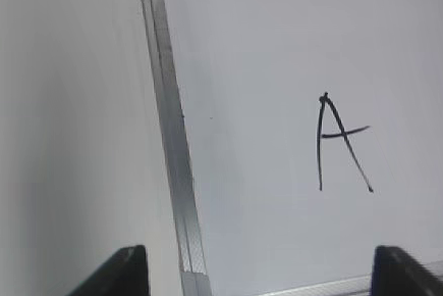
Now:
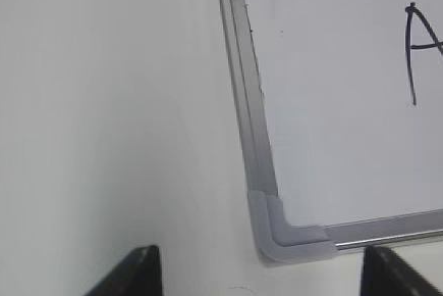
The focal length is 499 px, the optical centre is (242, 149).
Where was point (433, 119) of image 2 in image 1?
[334, 204]
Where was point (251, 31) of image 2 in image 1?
[183, 115]
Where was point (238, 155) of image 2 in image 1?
[172, 236]
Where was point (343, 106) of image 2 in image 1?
[262, 191]
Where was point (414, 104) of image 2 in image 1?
[321, 190]
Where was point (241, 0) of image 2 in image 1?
[174, 84]
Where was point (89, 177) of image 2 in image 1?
[39, 258]
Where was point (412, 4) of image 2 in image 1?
[326, 94]
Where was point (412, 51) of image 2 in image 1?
[322, 140]
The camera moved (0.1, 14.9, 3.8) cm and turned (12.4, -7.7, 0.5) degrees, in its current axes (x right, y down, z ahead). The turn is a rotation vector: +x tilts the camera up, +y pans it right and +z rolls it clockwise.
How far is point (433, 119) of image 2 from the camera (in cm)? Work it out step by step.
In image 1: (334, 204)
Lens distortion: small
Without the rotation = (334, 204) rotated by (-12.4, 7.7, -0.5) degrees = (413, 321)
Disparity in y = 321 - 119 = 202 px
Pixels from centre = 321 - 149 = 172 px
Depth = (focal length · move down - pixels from centre · move ahead) / disparity = (499 · 14.9 - 172 · 3.8) / 202 = (7435.1 - 653.6) / 202 = 6781.5 / 202 = 33.6 cm
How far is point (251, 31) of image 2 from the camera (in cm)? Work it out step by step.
In image 1: (183, 115)
Lens distortion: small
Without the rotation = (183, 115) rotated by (-12.4, 7.7, -0.5) degrees = (251, 224)
Disparity in y = 224 - 31 = 193 px
Pixels from centre = 224 - 149 = 75 px
Depth = (focal length · move down - pixels from centre · move ahead) / disparity = (499 · 14.9 - 75 · 3.8) / 193 = (7435.1 - 285) / 193 = 7150.1 / 193 = 37.0 cm
